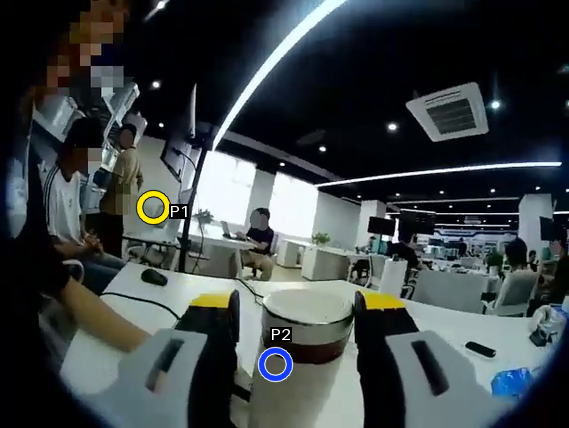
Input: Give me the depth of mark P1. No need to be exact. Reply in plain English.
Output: From the lens, mark P1 is about 3.2 metres away.
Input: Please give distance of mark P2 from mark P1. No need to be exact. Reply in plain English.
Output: A straight line from mark P2 to mark P1 would be 4.3 metres long.
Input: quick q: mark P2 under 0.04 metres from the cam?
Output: no
